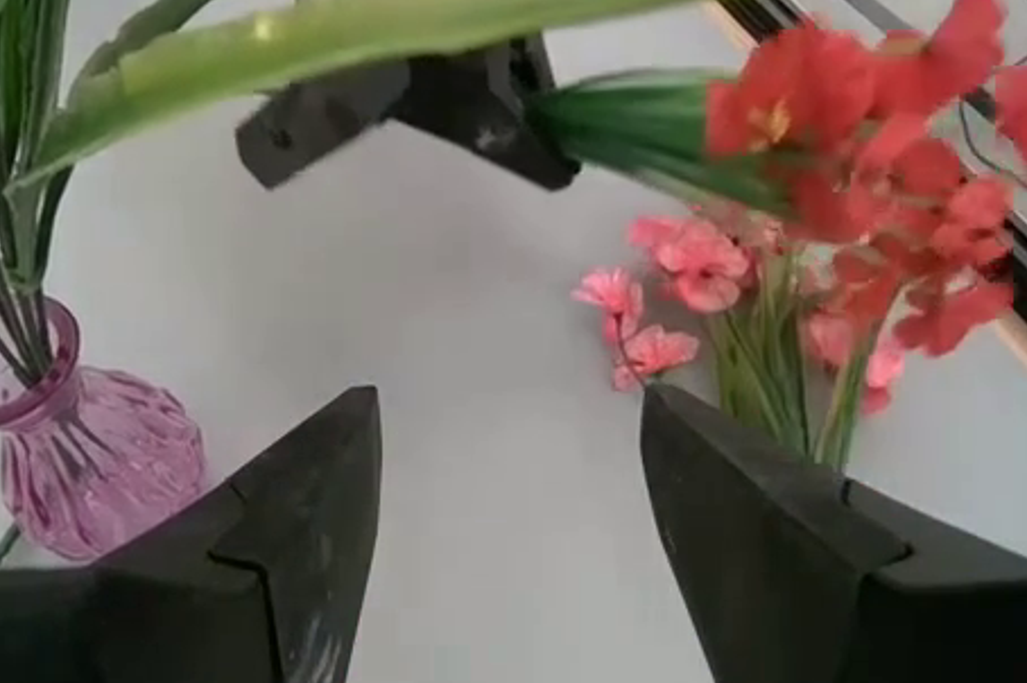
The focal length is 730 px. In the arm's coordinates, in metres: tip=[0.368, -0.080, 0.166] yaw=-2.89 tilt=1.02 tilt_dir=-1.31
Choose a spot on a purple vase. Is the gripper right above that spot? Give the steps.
Purple vase: pixel (105, 469)
Spot straight below the gripper: (476, 659)
Gap right in the picture ≈ -0.109 m
Gap up in the picture ≈ 0.037 m
Picture right, in the arm's axes = (cos(yaw), sin(yaw)) = (cos(-2.89), sin(-2.89)) = (-0.969, -0.249)
Picture up, in the arm's axes = (-sin(yaw), cos(yaw)) = (0.249, -0.969)
Move = gap right * picture right + gap up * picture up = -0.109 * (-0.969, -0.249) + 0.037 * (0.249, -0.969) = (0.115, -0.009) m
Goal = tip + move = (0.368, -0.080) + (0.115, -0.009) = (0.483, -0.089) m
Length of the move = sqrt(0.115^2 + (-0.009)^2) = 0.115 m
Lined up (within 0.02 m)? 0.115 >= 0.02, so no
